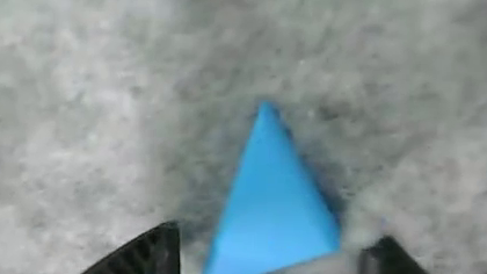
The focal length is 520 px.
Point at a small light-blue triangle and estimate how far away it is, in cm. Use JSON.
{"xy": [270, 199], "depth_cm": 10.5}
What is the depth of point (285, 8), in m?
0.09
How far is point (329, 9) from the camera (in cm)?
8.9
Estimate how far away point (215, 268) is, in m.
0.12
